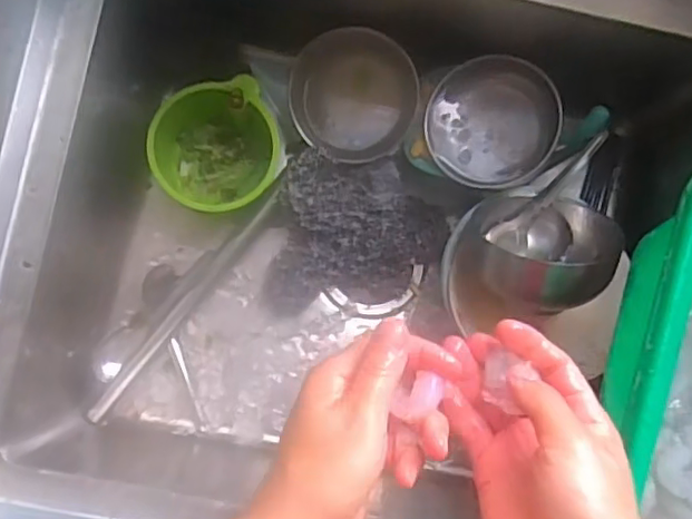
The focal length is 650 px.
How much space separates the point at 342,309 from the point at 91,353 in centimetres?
24.3

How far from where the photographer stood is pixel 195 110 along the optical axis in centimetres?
63.7

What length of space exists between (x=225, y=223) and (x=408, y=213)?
185mm

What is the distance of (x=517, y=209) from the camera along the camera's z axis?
2.001ft

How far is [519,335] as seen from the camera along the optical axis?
351mm

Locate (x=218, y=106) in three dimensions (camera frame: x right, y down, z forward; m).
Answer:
(-0.125, -0.151, 0.641)

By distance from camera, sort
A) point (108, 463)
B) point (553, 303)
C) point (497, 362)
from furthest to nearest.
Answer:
point (108, 463) > point (553, 303) > point (497, 362)

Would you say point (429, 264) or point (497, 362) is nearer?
point (497, 362)

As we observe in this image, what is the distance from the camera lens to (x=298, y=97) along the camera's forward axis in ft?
2.098

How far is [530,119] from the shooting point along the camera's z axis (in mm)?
614

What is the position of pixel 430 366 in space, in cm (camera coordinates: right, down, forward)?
(4.5, 5.8, 34.9)

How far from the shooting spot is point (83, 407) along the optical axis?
608 millimetres

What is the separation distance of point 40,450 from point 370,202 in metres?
0.352

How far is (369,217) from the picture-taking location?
0.633m

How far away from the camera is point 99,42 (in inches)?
19.01

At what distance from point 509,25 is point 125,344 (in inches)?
19.01

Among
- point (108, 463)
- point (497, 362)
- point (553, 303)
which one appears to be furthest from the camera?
point (108, 463)

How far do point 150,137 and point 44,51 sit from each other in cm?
13.0

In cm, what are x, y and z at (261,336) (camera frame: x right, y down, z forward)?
(-8.5, 7.8, 65.4)

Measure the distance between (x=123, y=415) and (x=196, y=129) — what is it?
11.34 inches

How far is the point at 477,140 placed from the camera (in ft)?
2.014

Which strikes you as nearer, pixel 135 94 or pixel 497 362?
pixel 497 362

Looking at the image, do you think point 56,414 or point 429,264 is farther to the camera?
point 429,264
